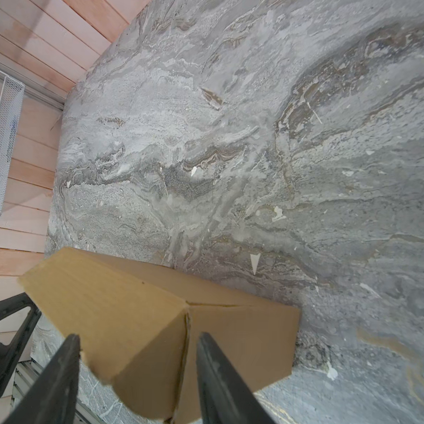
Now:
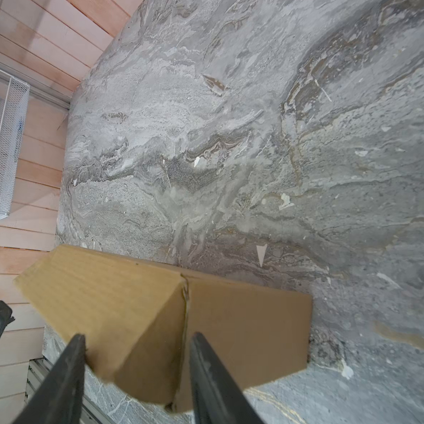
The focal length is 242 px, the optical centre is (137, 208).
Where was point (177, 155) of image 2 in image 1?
[174, 163]
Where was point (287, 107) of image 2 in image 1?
[281, 125]
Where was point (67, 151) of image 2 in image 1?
[61, 152]
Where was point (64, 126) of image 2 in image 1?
[58, 127]
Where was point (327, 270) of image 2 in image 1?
[315, 280]
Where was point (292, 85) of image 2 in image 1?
[286, 105]
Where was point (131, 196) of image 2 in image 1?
[127, 201]
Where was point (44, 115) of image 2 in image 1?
[37, 115]
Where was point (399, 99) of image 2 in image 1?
[382, 126]
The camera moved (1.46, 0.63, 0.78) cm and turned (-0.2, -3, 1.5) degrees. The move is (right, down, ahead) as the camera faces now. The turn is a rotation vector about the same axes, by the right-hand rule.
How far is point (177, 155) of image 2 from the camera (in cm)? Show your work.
In image 1: (174, 163)
Lens distortion: small
Without the rotation = (174, 163) rotated by (0.2, 3, -1.5) degrees = (186, 161)
Disparity in x = 186 - 177 = 9 px, too small to triangulate
Depth by eye ~ 33.8 cm
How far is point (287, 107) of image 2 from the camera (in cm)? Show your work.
In image 1: (281, 125)
Lens distortion: small, but non-square pixels can throw off triangulation
Depth by eye ~ 23.0 cm
